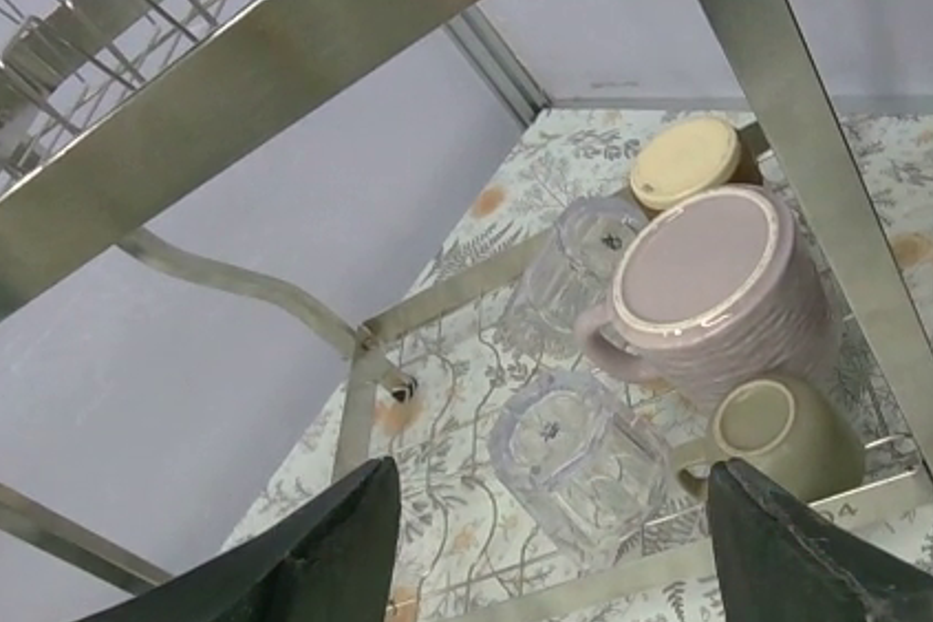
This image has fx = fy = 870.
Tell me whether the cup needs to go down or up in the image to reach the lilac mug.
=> Up
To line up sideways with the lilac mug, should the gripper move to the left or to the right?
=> Right
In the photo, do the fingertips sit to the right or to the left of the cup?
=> Left
